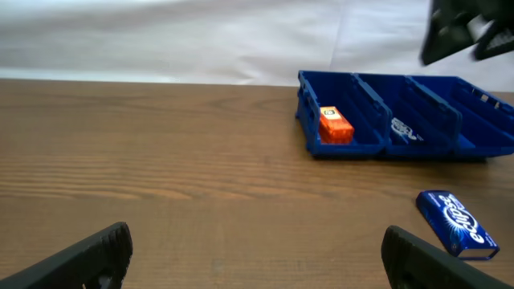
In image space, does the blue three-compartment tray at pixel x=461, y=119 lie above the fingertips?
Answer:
yes
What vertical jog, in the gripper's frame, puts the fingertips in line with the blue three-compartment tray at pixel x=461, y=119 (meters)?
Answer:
down 0.052 m
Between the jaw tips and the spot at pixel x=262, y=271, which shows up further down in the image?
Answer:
the spot at pixel x=262, y=271
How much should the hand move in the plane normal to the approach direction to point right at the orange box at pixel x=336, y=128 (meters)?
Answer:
right 0.103 m / down 0.072 m
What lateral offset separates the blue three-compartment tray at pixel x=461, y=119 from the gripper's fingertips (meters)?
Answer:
right 0.270 m
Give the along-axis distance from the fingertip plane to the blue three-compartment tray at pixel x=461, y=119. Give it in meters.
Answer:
approx. 0.279 m
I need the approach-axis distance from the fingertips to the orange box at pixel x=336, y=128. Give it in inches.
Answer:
approx. 11.1 in
